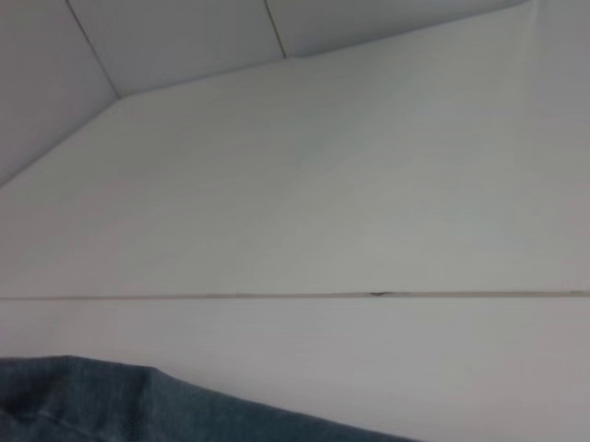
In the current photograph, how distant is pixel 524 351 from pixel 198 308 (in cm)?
24.5

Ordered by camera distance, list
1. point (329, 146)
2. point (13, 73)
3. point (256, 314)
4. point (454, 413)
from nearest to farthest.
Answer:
point (454, 413) → point (256, 314) → point (329, 146) → point (13, 73)

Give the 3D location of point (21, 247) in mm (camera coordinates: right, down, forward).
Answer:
(-348, 31, 702)

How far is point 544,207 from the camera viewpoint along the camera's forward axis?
401 mm

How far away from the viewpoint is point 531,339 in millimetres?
306

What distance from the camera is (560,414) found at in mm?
264

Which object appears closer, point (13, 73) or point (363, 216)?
point (363, 216)

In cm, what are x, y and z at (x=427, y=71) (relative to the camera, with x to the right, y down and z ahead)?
(16.2, -19.4, 72.0)

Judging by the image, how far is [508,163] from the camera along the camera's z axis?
0.468 metres

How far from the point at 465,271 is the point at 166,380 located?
0.682ft

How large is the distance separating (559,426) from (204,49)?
0.912 m

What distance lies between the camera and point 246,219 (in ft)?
1.786

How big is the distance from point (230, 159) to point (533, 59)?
37.1cm

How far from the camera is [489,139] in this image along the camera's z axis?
0.513 metres

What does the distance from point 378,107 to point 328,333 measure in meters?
0.384

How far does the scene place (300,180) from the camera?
57.9 cm

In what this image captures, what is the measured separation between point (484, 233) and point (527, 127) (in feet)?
0.530

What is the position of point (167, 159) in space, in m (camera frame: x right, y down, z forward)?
(-0.187, -0.088, 0.783)

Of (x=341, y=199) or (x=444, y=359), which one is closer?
(x=444, y=359)

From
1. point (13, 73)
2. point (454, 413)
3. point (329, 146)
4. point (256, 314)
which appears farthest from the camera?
point (13, 73)

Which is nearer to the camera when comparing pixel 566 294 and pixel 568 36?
pixel 566 294

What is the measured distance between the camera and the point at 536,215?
0.396m

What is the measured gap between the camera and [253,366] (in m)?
0.362
